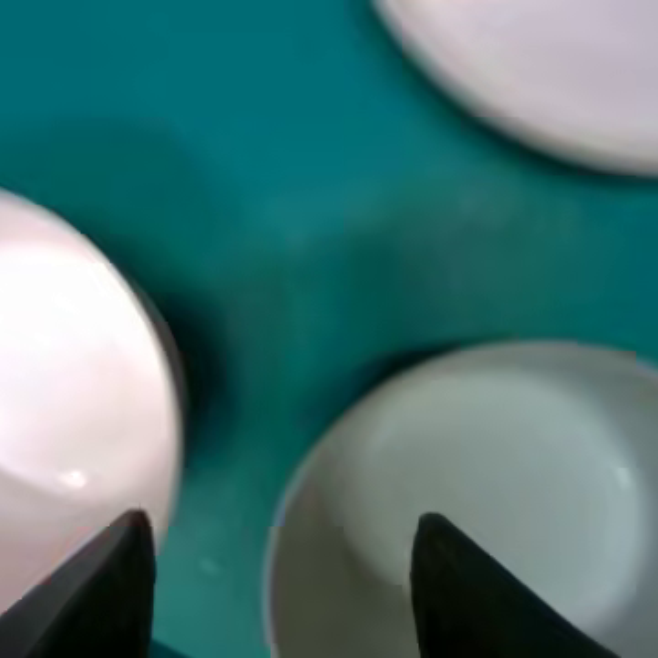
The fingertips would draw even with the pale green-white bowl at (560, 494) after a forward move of 6.4 centimetres.
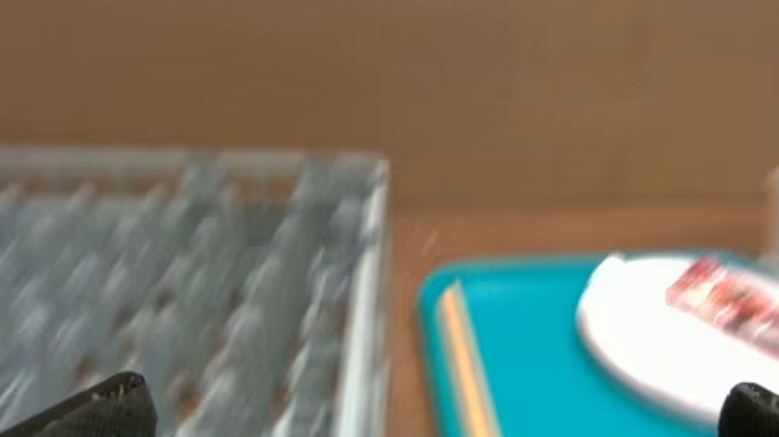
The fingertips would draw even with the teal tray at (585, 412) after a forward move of 20.0 centimetres.
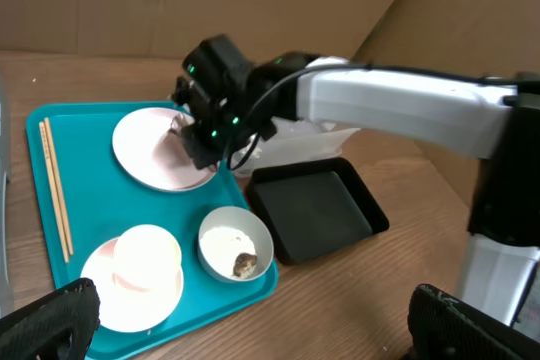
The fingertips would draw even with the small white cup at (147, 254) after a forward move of 23.3 centimetres.
